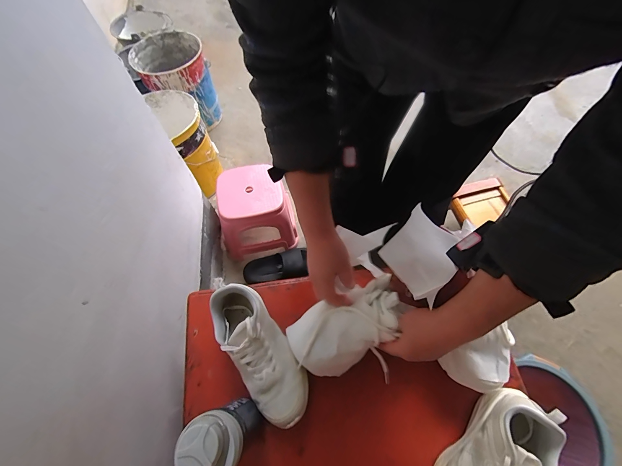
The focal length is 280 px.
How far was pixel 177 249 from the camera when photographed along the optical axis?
711 mm

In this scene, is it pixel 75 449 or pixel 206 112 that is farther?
pixel 206 112

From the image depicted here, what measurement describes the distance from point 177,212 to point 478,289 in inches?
26.86

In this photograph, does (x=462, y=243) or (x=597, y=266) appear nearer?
(x=597, y=266)

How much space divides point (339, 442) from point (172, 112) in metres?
1.187

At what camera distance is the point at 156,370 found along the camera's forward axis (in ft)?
1.822

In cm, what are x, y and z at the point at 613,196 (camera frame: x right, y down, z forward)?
(25.3, -3.1, 23.8)

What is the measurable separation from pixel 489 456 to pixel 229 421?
1.201 feet

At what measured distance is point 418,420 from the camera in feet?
1.545

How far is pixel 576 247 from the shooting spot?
26.2 centimetres

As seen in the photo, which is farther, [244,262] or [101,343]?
[244,262]

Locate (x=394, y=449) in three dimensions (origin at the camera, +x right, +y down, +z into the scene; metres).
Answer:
(0.135, 0.349, 0.458)

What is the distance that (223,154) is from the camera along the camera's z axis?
54.59 inches

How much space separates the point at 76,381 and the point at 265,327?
0.245 metres

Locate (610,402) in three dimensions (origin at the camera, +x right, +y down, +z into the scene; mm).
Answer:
(904, 513, 859)

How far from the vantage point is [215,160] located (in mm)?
1183

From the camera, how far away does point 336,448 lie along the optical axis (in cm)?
45.3

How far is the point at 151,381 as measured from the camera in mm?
535

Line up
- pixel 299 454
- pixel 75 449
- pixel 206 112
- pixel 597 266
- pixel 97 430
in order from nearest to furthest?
pixel 597 266 < pixel 75 449 < pixel 97 430 < pixel 299 454 < pixel 206 112

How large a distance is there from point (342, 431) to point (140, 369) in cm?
36.6

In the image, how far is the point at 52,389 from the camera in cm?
32.1

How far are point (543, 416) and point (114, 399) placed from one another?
62.4cm

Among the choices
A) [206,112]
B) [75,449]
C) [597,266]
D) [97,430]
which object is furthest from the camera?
[206,112]
